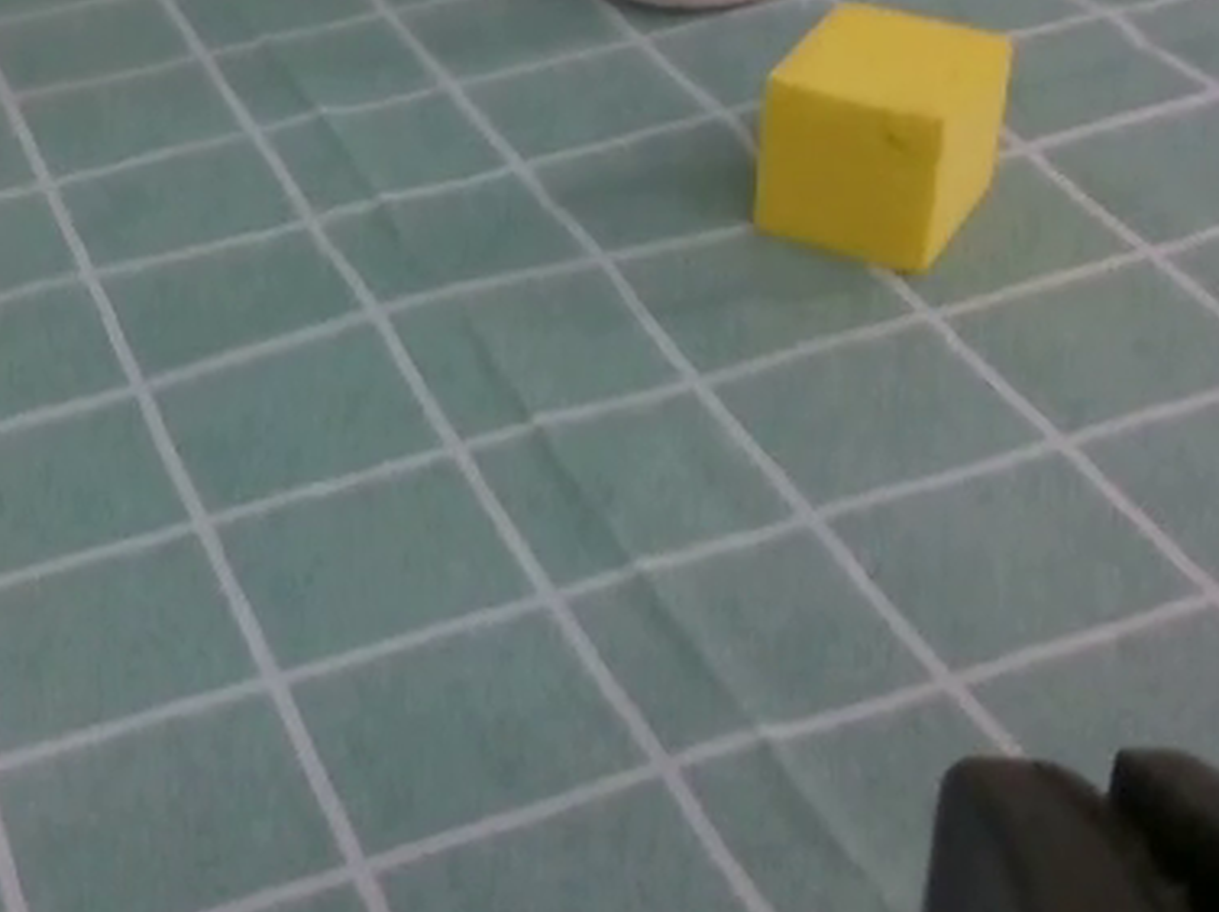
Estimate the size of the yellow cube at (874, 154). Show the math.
True size ≈ 5.0 cm
Edge pixels: (852, 253), (906, 13)
Size in the image = √((906 - 852)² + (253 - 13)²) = 246 px
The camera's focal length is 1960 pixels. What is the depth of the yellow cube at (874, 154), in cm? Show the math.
Distance from the camera = focal length · true size / size in the image = 1960 · 5.0 / 246 = 39.8 cm
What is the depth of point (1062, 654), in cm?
31.9
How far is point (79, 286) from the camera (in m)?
0.421
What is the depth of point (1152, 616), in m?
0.324
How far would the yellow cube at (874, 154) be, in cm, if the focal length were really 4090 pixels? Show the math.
Distance from the camera = focal length · true size / size in the image = 4090 · 5.0 / 246 = 83.1 cm
